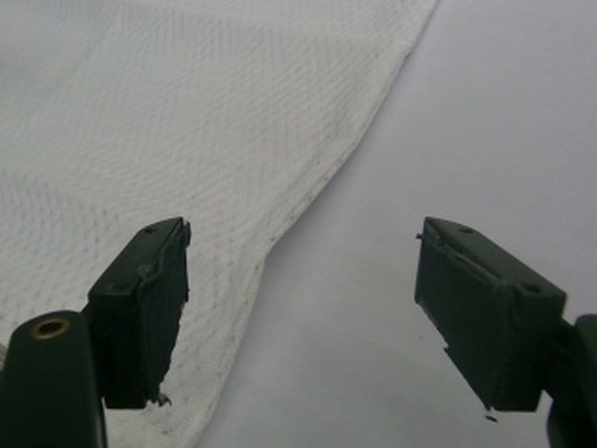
How much distance separates the camera from the surface at 234,187?
19.2 cm
Estimate depth: the surface at 312,368.
14.8 cm
How far from the surface at 360,135 is the surface at 107,221?
12.9 cm
Find the depth of the surface at 107,221.
18.5 cm
Estimate how far from the lens the surface at 456,155 is.
19.4 cm
distance camera the surface at 480,70
22.1 cm
From the camera, how far is the surface at 360,135?
20.2 cm
distance from camera to the surface at 185,122?
21.5 cm
